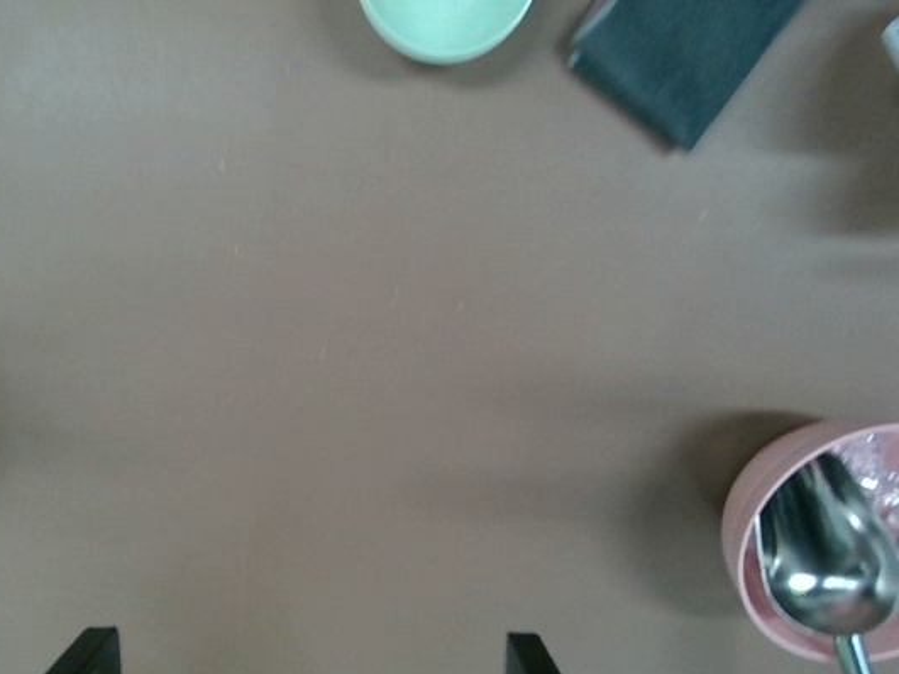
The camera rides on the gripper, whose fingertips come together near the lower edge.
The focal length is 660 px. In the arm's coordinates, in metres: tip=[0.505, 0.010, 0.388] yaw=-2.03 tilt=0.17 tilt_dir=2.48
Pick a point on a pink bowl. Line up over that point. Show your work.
Pink bowl: at (769, 469)
Where the gripper would land: (359, 348)
Offset right in the image ≈ 0.305 m
Offset up in the image ≈ -0.079 m
Image right, in the arm's axes = (cos(yaw), sin(yaw)) = (cos(-2.03), sin(-2.03)) = (-0.443, -0.896)
Image up, in the arm's axes = (-sin(yaw), cos(yaw)) = (0.896, -0.443)
Move = offset right * image right + offset up * image up = 0.305 * (-0.443, -0.896) + (-0.079) * (0.896, -0.443) = (-0.206, -0.238) m
Goal = tip + move = (0.505, 0.010) + (-0.206, -0.238) = (0.299, -0.228) m
Distance to move = sqrt((-0.206)^2 + (-0.238)^2) = 0.315 m
Lined up before the move (within 0.02 m)? 0.315 >= 0.02, so no
